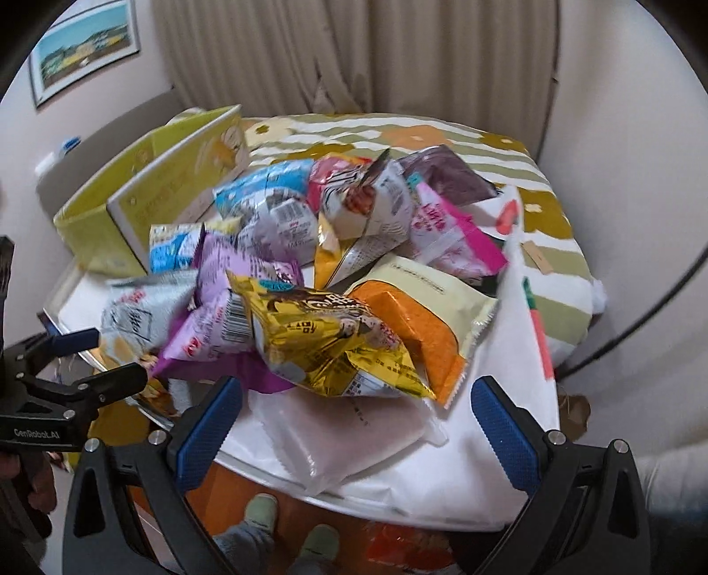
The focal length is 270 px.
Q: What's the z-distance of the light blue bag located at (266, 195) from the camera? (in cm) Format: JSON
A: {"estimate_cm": 22.5}
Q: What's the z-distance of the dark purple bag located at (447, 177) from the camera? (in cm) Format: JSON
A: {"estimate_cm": 25.6}
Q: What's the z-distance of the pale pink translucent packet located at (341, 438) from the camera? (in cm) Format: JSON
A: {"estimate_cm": 13.6}
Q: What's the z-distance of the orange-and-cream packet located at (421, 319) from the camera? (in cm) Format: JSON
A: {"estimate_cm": 16.0}
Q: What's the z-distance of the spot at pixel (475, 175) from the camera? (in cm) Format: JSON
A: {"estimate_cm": 25.7}
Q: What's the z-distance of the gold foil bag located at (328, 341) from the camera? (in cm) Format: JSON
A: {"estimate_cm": 11.0}
